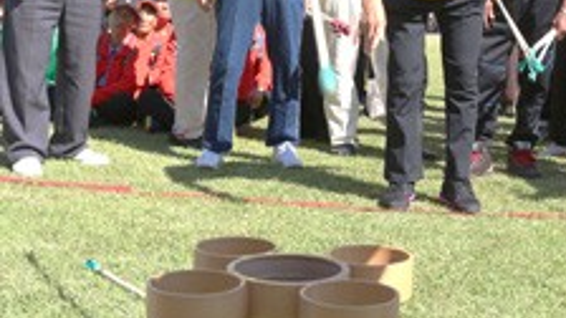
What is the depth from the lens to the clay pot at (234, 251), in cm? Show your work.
Edge pixels: (193, 251), (273, 251)
Physical size across the view ≈ 15.9 cm
Size in pixels = 273 - 193 = 80 px
Focal length ≈ 1040 px
Distance = focal length * physical size / size in pixels = 1040 * 15.9 / 80 = 206.7 cm
